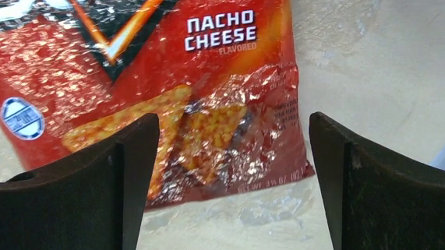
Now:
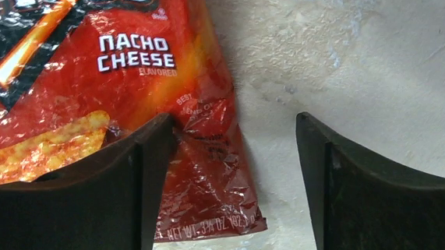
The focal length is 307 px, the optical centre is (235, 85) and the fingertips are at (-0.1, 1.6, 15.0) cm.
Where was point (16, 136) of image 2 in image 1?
[118, 106]
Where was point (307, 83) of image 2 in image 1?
[341, 49]
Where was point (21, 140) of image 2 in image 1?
[121, 109]
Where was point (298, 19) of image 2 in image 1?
out of view
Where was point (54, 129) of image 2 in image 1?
[148, 100]
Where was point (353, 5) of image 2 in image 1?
out of view
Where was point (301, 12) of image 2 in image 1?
out of view
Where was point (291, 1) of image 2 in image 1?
out of view
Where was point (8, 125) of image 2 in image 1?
[113, 95]
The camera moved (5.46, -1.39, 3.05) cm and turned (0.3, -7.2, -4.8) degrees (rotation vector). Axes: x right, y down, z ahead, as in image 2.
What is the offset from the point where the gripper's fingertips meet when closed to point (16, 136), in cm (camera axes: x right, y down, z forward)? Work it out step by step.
In image 1: (118, 106)
Lens distortion: small
Without the rotation = (118, 106) rotated by (-0.3, 7.2, 4.8) degrees = (159, 99)
Parallax in x = 159 - 16 = 143 px
Pixels from centre = 159 - 235 = -76 px
Depth = (focal length * move right - pixels from centre * move ahead) / parallax = (307 * 5.46 - (-76) * 3.05) / 143 = (1676.22 - (-231.8)) / 143 = 1908.02 / 143 = 13.3 cm
Right of the camera ≈ -9.6 cm
Down from the camera ≈ 2.3 cm
Offset = (right, down, depth) - fingertips = (-9.6, 2.3, 13.3) - (-0.1, 1.6, 15.0) = (-9.5, 0.7, -1.7) cm
Would the fingertips close on that exact spot? no
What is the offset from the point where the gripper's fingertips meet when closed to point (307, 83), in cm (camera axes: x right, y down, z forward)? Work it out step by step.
In image 1: (341, 49)
Lens distortion: small
Without the rotation = (341, 49) rotated by (-0.3, 7.2, 4.8) degrees = (389, 60)
Parallax in x = 389 - 307 = 82 px
Pixels from centre = 389 - 235 = 154 px
Depth = (focal length * move right - pixels from centre * move ahead) / parallax = (307 * 5.46 - 154 * 3.05) / 82 = (1676.22 - 469.7) / 82 = 1206.52 / 82 = 14.7 cm
Right of the camera = (x - centre x) * depth / focal length = (307 - 235) * 14.7 / 307 = 3.4 cm
Down from the camera = (y - centre y) * depth / focal length = (83 - 85) * 14.7 / 307 = -0.1 cm
Offset = (right, down, depth) - fingertips = (3.4, -0.1, 14.7) - (-0.1, 1.6, 15.0) = (3.5, -1.7, -0.3) cm
Would the fingertips close on that exact spot? maybe
